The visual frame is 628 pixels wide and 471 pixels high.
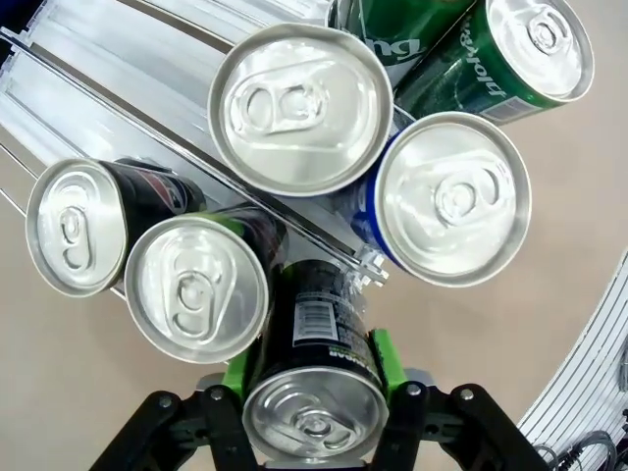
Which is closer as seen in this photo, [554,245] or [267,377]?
[267,377]

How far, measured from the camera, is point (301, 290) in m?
0.16

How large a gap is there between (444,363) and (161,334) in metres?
0.22

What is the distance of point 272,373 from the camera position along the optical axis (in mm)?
104

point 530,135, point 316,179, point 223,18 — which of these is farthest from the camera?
point 530,135

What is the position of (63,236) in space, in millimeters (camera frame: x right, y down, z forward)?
(-95, -1, 110)

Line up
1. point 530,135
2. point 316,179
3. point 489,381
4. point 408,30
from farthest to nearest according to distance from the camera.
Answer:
point 489,381 > point 530,135 > point 408,30 > point 316,179

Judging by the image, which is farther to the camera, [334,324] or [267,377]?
[334,324]

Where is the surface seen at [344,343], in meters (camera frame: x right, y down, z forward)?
(0.010, 0.036, 0.116)

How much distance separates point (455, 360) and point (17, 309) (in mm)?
385

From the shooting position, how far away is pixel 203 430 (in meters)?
0.10

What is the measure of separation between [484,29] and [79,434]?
41.6cm

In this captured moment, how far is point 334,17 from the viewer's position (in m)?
0.15

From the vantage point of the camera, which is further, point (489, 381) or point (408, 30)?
point (489, 381)

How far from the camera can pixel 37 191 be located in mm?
106

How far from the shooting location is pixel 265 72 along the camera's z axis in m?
0.09

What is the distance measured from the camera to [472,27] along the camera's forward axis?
10.2cm

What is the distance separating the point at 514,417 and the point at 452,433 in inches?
9.84

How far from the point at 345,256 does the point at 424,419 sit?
153 millimetres

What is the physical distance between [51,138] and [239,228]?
22.0 cm

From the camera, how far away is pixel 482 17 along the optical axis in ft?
0.31

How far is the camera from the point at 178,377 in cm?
24.7

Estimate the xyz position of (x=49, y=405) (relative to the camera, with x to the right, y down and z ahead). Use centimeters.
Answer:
(-25.9, 16.2, 24.5)
